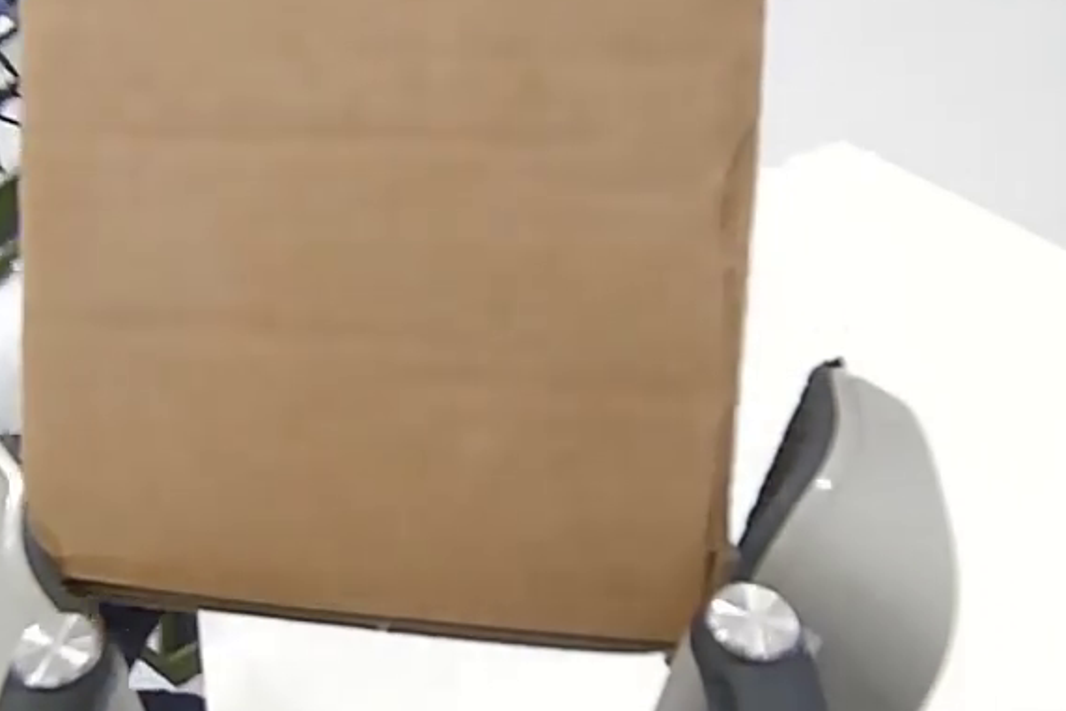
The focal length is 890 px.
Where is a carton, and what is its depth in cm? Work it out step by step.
Location: (385, 249)
Edge pixels: (25, 229), (750, 244)
Apparent size = √((750 - 25)² + (244 - 229)²) = 725 px
Real size ≈ 7.8 cm
Depth = focal length · real size / apparent size = 890 · 7.8 / 725 = 9.6 cm
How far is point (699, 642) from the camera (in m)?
0.08
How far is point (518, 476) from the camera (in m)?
0.09
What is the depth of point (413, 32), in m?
0.09
